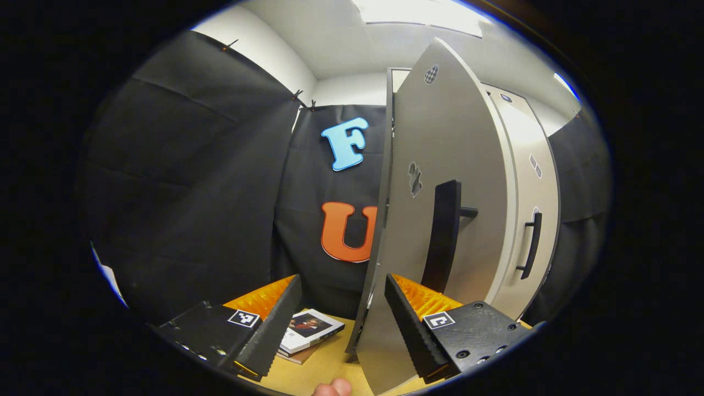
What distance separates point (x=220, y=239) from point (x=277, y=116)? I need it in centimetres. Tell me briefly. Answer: 72.4 centimetres
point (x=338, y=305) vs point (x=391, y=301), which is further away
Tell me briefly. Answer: Point (x=338, y=305), by depth.
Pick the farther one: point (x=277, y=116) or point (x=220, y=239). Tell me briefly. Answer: I think point (x=277, y=116).
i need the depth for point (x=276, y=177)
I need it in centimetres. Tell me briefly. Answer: 81.5 centimetres.
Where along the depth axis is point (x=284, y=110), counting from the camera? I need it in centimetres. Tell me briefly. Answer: Point (x=284, y=110) sits about 81.0 centimetres away.
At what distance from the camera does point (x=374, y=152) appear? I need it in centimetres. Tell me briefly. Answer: The depth is 85.4 centimetres.
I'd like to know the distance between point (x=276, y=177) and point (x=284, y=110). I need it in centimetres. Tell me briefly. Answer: About 43.6 centimetres, straight-line.
